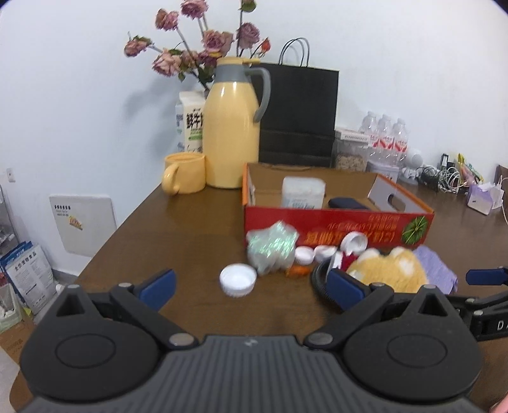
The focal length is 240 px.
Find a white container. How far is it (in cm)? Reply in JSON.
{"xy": [303, 192], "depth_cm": 36.2}
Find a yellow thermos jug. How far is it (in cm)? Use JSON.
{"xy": [232, 127], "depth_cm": 50.4}
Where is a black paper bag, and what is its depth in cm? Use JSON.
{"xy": [298, 111], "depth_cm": 62.3}
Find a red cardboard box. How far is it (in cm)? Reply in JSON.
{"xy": [337, 224], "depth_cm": 32.1}
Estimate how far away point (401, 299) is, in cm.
8.1
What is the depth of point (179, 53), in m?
0.538
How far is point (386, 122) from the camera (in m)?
0.696
